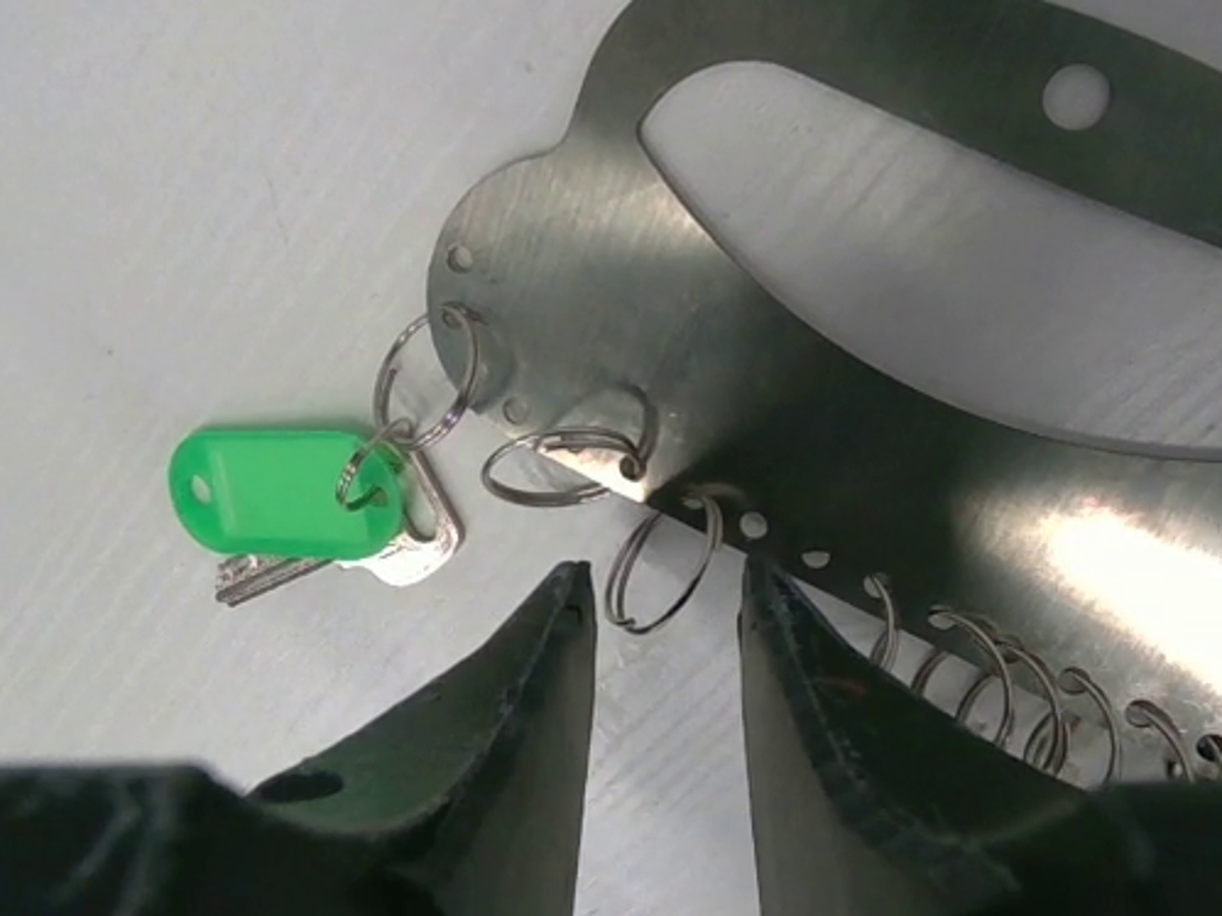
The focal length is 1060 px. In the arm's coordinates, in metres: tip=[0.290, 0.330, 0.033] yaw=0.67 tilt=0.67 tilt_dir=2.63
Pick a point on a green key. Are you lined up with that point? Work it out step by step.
Green key: at (251, 476)
Spot straight below the gripper: (697, 544)
Error right in the picture ~ -0.075 m
Error up in the picture ~ 0.006 m
Picture right, in the arm's axes = (cos(yaw), sin(yaw)) = (cos(0.67), sin(0.67)) = (0.784, 0.621)
Picture up, in the arm's axes = (-sin(yaw), cos(yaw)) = (-0.621, 0.784)
Move = error right * picture right + error up * picture up = -0.075 * (0.784, 0.621) + 0.006 * (-0.621, 0.784) = (-0.063, -0.042) m
Goal = tip + move = (0.290, 0.330) + (-0.063, -0.042) = (0.227, 0.288) m
Distance to move = sqrt((-0.063)**2 + (-0.042)**2) = 0.076 m
Lined up (within 0.02 m)? 0.076 >= 0.02, so no
